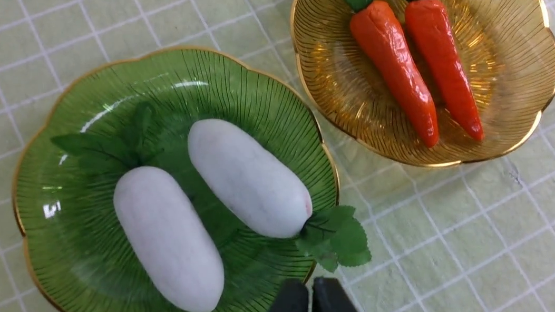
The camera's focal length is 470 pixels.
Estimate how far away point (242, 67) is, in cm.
41.2
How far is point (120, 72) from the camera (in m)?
0.397
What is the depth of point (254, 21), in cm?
46.9
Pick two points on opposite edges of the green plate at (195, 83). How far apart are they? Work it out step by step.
True span ≈ 24.2 cm
Edges: (37, 134), (314, 265)
Apparent span = sqrt((314 - 37)^2 + (265 - 134)^2) = 306 px
